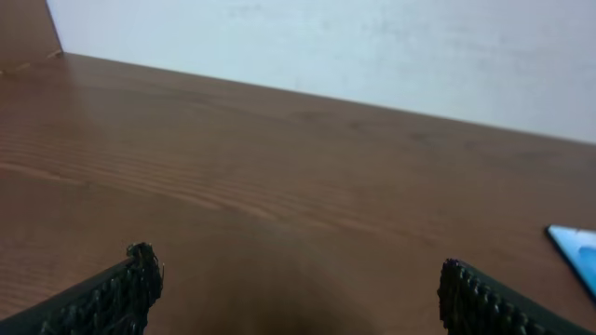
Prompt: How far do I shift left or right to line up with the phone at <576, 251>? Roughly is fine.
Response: Roughly 32 centimeters to the right.

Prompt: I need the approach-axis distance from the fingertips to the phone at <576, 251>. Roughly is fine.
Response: About 19 centimeters.

